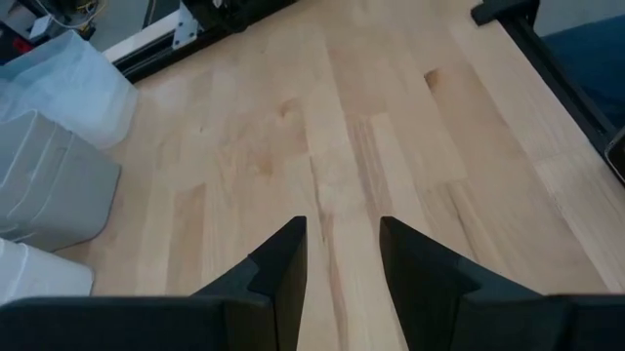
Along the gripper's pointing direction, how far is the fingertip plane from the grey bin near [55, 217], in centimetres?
about 24.2 centimetres
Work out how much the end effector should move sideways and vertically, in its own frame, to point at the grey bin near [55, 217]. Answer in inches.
left by 12.8 inches and down by 4.7 inches
